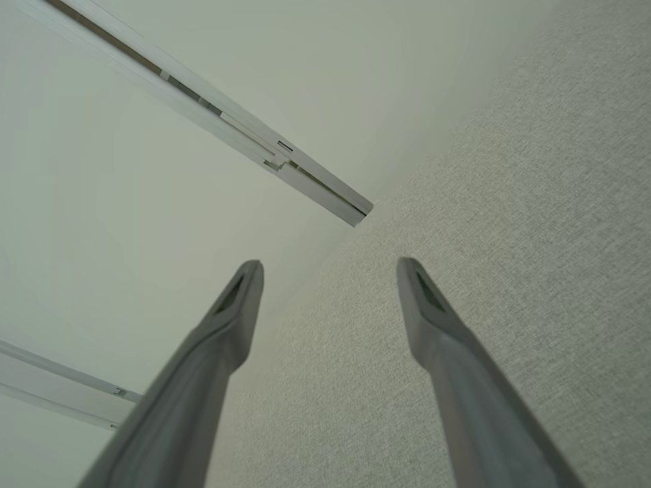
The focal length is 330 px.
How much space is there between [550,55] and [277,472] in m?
0.471

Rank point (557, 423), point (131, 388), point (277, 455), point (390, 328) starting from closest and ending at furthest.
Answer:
point (557, 423)
point (390, 328)
point (277, 455)
point (131, 388)

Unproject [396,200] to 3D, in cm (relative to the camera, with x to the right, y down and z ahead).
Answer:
(8.8, -5.3, 41.7)

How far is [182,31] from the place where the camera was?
0.590 meters

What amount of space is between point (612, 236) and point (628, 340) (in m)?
0.058

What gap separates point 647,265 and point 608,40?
0.208 meters

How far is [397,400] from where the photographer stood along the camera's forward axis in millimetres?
240

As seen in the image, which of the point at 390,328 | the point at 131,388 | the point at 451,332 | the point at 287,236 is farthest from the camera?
the point at 131,388

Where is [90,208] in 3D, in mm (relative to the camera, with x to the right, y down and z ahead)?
(-533, -80, 738)

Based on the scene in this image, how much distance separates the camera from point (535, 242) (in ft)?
0.706

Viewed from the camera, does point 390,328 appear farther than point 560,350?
Yes

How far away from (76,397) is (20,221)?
645 millimetres

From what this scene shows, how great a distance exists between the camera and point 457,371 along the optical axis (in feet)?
0.233

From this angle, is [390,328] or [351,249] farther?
[351,249]

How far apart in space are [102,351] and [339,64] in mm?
1048

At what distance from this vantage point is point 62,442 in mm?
1047

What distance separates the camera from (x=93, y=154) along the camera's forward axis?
66.9cm

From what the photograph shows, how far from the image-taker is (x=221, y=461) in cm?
42.6

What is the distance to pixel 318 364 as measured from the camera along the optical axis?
34.7 centimetres

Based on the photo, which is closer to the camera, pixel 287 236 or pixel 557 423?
pixel 557 423

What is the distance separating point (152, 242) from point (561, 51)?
2.731ft

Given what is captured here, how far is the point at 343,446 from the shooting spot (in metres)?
0.259

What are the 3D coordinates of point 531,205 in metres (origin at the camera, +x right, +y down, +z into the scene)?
(0.144, -0.026, 0.233)
